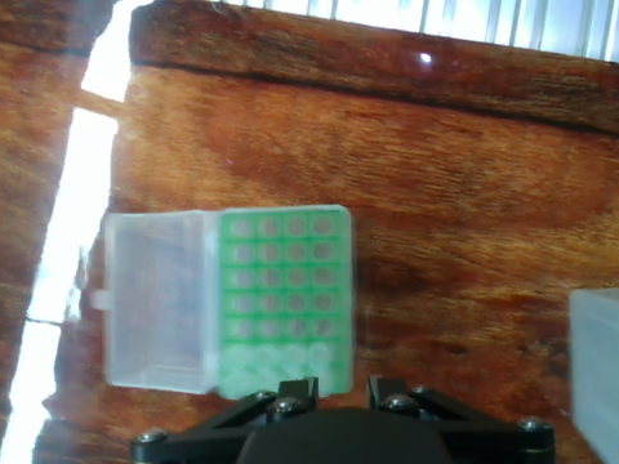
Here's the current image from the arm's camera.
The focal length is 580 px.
1. Range to the spot at column 169, row 217 in inches? Number only.
18.1
2. What's the camera's distance to the spot at column 494, row 169 in inches? Number only.
19.8
3. How far off is the spot at column 160, row 190 from the spot at column 17, row 365 in inches? Number only.
8.0
4. Estimate the true distance between the spot at column 557, row 254 and the spot at column 587, row 356. (Unit: inches) Number only.
3.6
5. Which would the camera see as farther away: the spot at column 587, row 356 or the spot at column 17, row 365?
spot at column 17, row 365
6. Could you estimate how far the spot at column 160, row 190 is from the camera in inches? Number only.
21.0
7. Determine whether the spot at column 293, row 186 is positioned at a distance of less than 8.9 inches from the camera.
nope
